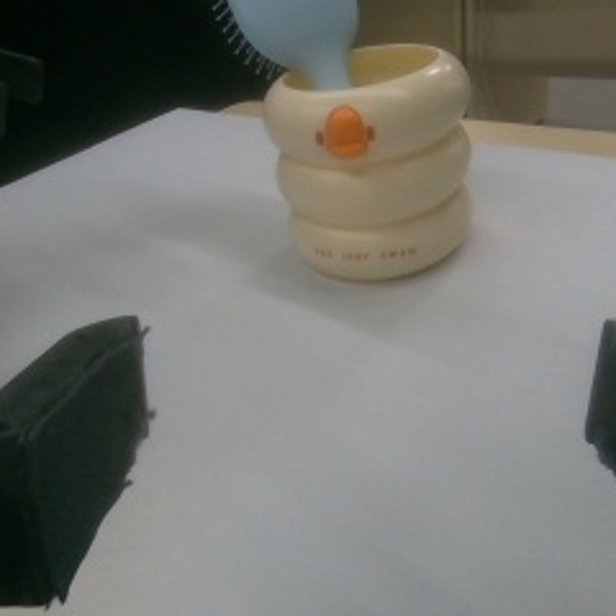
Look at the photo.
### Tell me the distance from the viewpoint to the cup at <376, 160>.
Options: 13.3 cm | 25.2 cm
25.2 cm

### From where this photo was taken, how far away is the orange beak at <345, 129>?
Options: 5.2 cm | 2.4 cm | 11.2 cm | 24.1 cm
24.1 cm

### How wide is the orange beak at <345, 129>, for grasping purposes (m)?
0.021 m

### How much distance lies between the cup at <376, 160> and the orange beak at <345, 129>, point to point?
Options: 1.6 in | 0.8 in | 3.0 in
0.8 in

